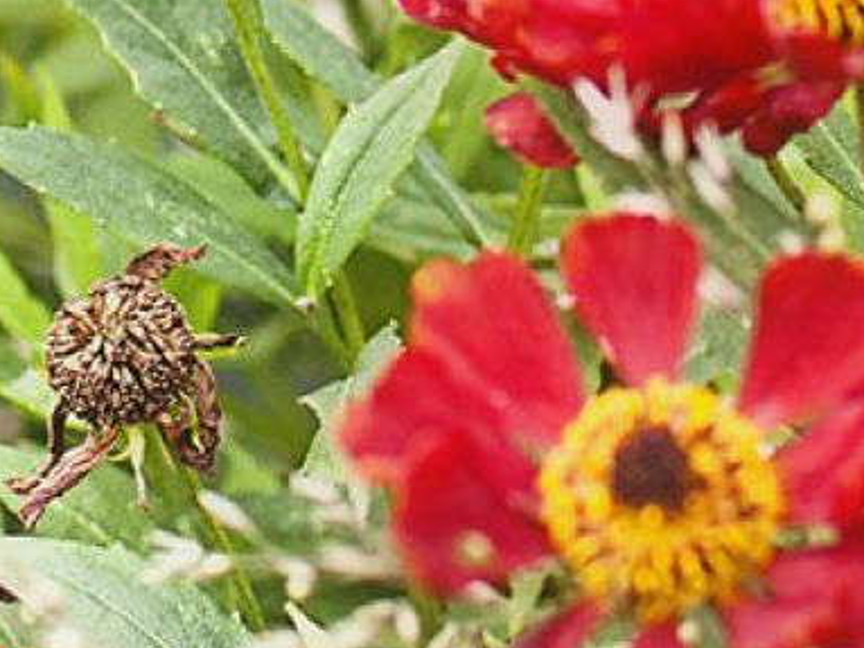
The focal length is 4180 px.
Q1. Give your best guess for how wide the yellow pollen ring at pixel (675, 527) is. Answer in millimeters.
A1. Around 17 millimetres.

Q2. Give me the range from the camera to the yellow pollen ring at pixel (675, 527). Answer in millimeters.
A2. Around 300 millimetres.

